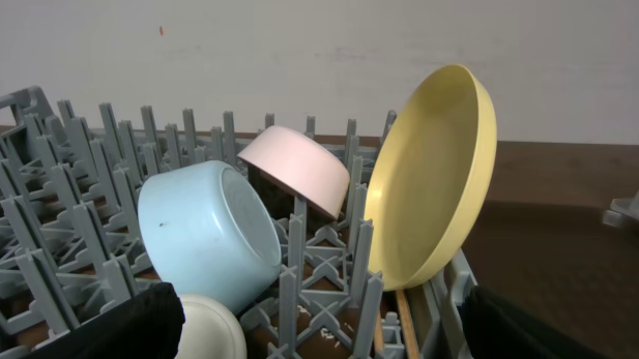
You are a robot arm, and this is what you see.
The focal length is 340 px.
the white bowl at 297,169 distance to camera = 28.9 centimeters.
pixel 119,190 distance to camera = 30.6 centimeters.
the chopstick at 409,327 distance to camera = 25.5 centimeters.
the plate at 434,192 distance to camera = 26.6 centimeters.
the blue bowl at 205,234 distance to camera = 19.8 centimeters.
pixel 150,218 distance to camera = 19.9 centimeters.
